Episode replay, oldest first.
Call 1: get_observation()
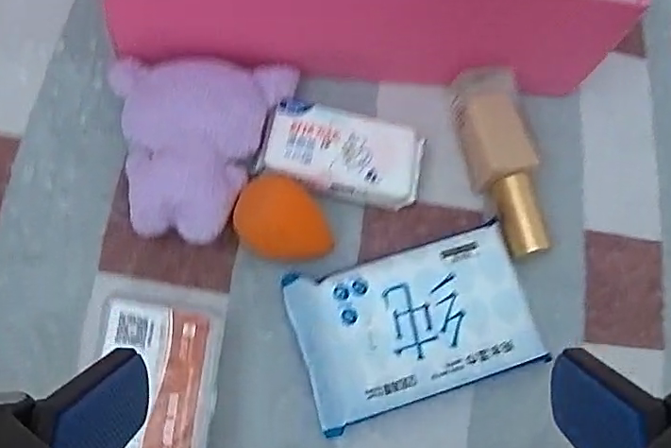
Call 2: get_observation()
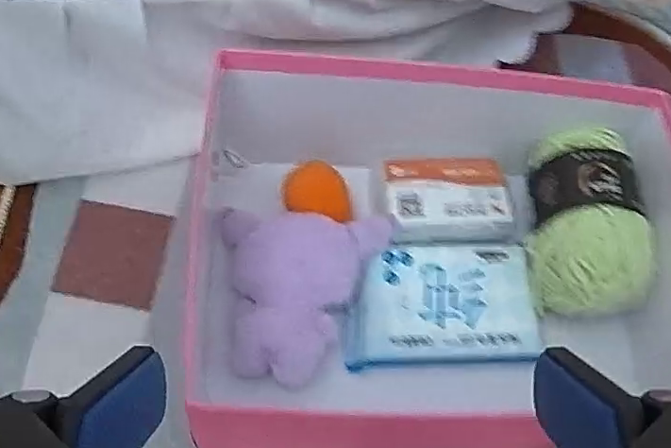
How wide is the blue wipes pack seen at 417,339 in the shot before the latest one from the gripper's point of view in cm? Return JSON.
{"answer_cm": 7.4}

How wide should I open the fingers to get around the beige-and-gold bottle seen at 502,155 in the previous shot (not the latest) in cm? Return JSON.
{"answer_cm": 4.0}

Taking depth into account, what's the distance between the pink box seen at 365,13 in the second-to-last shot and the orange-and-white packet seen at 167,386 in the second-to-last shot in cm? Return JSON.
{"answer_cm": 20.5}

